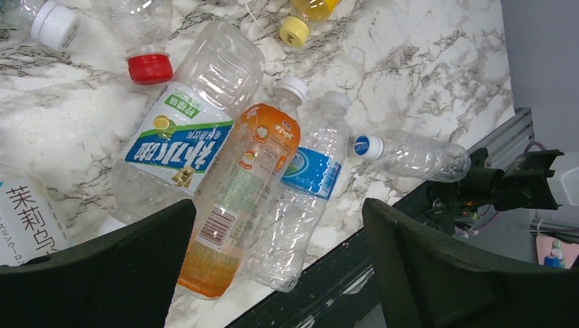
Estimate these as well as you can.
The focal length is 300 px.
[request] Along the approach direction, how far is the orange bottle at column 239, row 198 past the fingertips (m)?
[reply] 0.063 metres
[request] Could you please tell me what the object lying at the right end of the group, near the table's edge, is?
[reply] It is a clear plastic bottle with a blue and white cap.
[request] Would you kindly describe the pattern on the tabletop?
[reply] The tabletop has a white marble look with grey veins.
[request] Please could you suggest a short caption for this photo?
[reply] Plastic drink bottles beneath a gripper
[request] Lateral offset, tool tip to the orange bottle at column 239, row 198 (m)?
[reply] 0.038 metres to the left
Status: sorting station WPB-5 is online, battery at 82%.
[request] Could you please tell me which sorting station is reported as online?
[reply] WPB-5
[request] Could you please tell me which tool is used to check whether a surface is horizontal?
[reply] A spirit level
